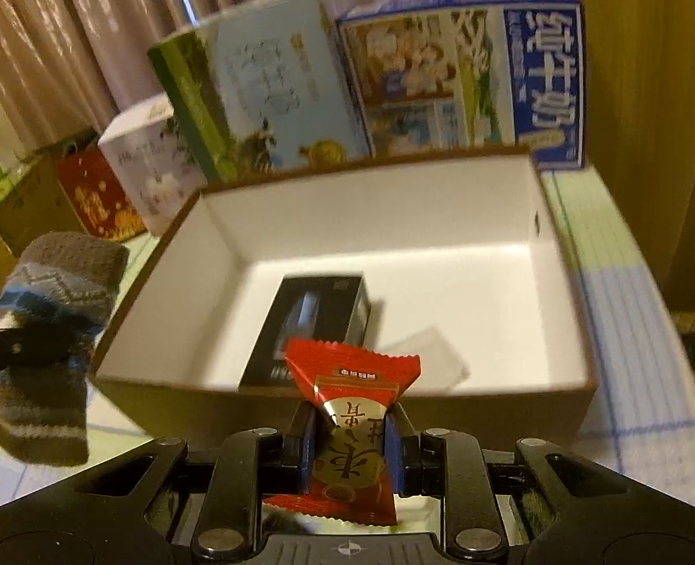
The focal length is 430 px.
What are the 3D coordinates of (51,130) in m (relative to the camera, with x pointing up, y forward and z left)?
(0.687, 1.524, 1.289)

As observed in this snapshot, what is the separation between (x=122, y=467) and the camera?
7.4cm

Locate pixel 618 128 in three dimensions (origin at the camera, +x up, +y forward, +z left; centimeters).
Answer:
(24.0, 54.9, -41.1)

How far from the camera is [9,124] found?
143.5 cm

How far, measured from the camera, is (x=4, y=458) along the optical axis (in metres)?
0.39

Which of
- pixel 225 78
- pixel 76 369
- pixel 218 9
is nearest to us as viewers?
pixel 76 369

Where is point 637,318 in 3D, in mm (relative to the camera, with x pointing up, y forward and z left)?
(-28, 335, -263)

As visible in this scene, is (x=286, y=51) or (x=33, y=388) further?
(x=286, y=51)

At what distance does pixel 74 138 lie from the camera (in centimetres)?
137.2

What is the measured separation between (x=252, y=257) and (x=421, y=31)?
1.072 feet

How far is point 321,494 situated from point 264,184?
36.5 cm

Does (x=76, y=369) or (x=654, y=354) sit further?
(x=654, y=354)

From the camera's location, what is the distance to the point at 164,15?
3.842 feet

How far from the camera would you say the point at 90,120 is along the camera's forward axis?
55.97 inches

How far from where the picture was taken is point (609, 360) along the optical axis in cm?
31.6

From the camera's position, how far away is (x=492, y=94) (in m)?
0.46

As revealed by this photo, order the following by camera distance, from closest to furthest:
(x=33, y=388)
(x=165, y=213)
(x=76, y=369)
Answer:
(x=33, y=388) < (x=76, y=369) < (x=165, y=213)

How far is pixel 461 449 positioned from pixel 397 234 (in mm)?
378

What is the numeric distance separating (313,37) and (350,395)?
0.41 meters

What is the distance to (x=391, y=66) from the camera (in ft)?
1.52

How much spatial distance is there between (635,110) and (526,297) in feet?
1.34

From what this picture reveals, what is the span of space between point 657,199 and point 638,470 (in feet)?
1.89

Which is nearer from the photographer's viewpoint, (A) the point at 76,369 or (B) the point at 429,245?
(A) the point at 76,369
